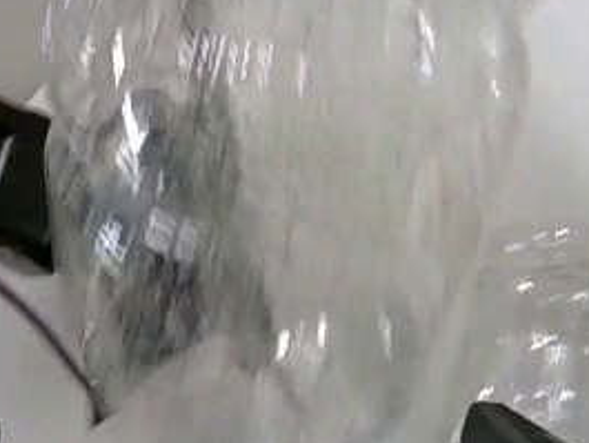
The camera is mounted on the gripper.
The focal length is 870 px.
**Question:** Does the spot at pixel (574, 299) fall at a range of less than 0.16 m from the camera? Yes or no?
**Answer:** No.

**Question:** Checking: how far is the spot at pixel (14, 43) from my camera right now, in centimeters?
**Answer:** Roughly 80.6 cm.

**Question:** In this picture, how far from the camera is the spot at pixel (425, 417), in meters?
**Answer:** Roughly 0.381 m.

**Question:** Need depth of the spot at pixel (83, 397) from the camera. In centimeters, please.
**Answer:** Roughly 58.6 cm.

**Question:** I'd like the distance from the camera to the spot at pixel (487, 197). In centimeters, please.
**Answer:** Roughly 41.1 cm.

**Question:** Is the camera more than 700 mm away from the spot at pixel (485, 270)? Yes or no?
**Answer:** No.

